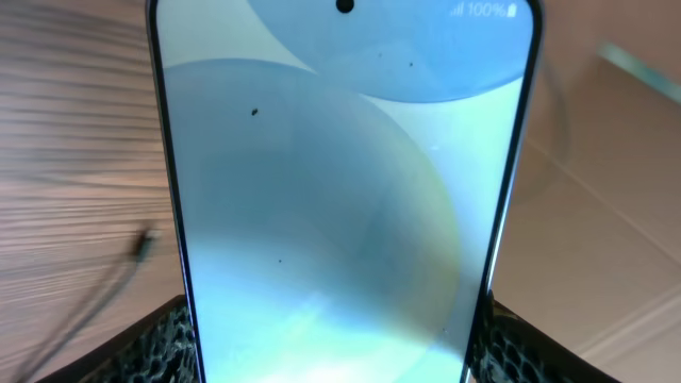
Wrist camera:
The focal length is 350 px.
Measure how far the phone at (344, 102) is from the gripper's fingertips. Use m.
0.058
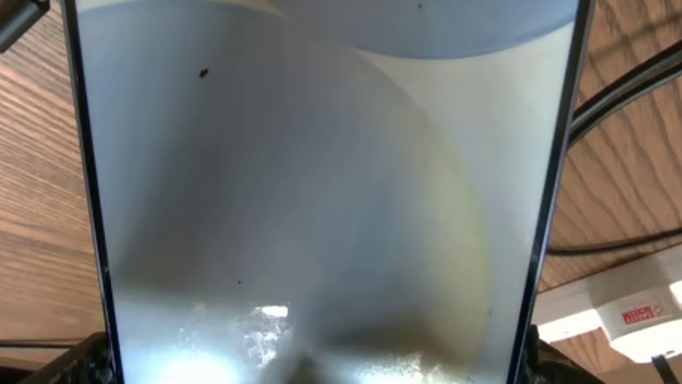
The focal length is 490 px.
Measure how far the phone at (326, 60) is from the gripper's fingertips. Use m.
0.058
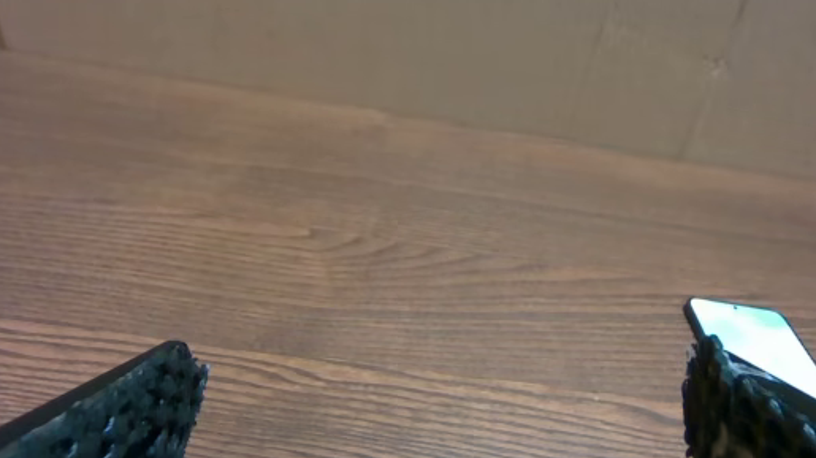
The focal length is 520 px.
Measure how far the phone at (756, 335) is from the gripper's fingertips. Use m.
0.352
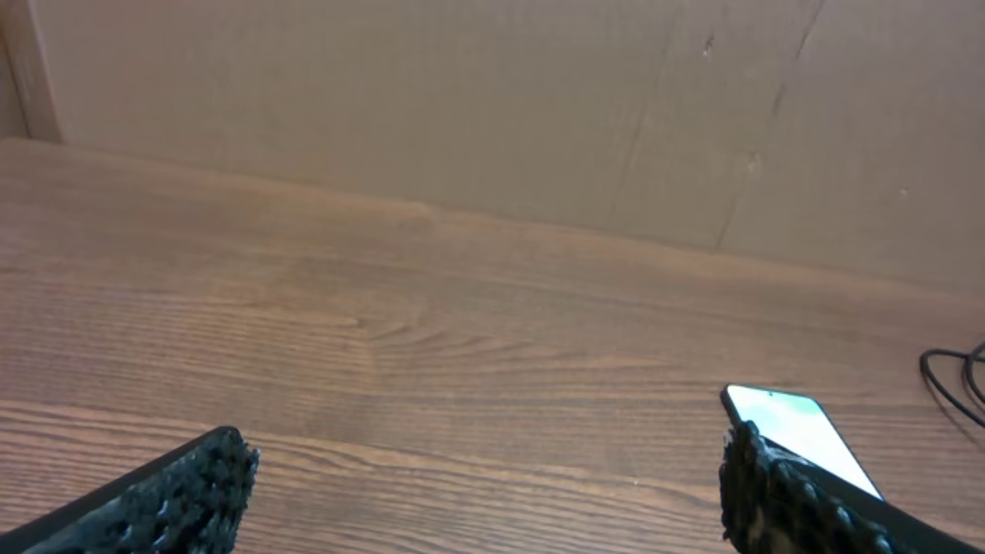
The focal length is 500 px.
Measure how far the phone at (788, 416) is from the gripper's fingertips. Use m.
0.353
